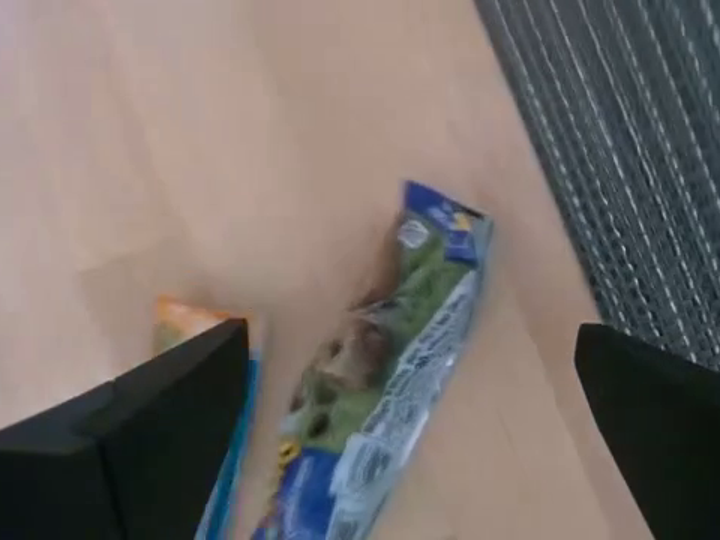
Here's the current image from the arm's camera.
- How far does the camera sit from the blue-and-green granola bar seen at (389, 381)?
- Around 14 cm.
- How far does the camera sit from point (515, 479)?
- Around 16 cm.
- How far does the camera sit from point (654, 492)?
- Around 8 cm.
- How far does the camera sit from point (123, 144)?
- Around 18 cm.
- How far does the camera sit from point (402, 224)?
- Around 14 cm.
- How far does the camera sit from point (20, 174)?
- Around 19 cm.
